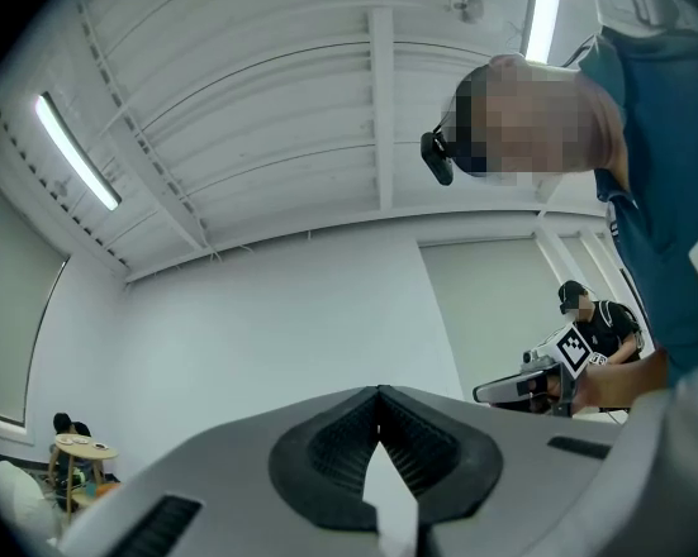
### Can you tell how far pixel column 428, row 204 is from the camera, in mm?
1566 mm

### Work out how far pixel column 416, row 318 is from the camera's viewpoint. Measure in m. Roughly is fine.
1.24 m

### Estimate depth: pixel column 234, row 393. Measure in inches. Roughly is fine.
47 in

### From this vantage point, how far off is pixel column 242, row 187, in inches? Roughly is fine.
60 in

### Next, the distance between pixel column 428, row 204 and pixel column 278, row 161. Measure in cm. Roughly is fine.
132 cm

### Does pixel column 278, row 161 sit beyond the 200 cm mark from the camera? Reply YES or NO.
NO

